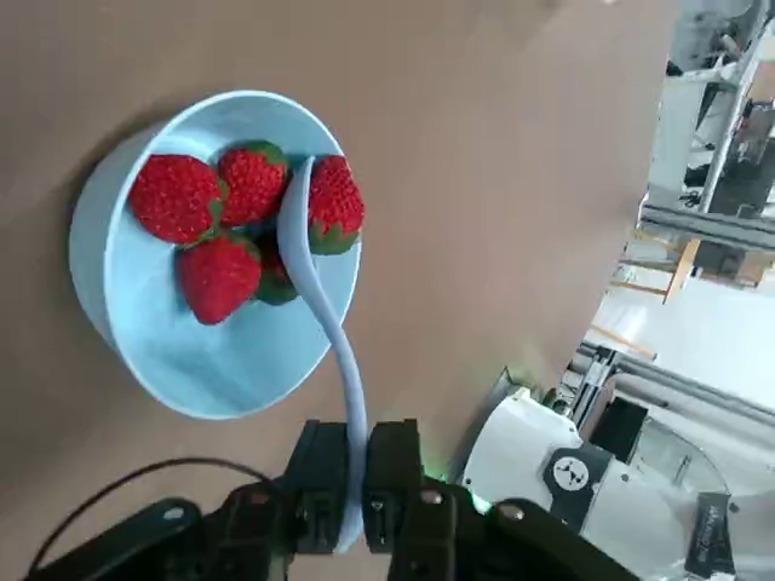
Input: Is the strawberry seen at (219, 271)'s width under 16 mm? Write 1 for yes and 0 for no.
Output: 0
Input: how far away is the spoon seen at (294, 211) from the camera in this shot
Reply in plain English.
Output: The depth of the spoon seen at (294, 211) is 178 mm.
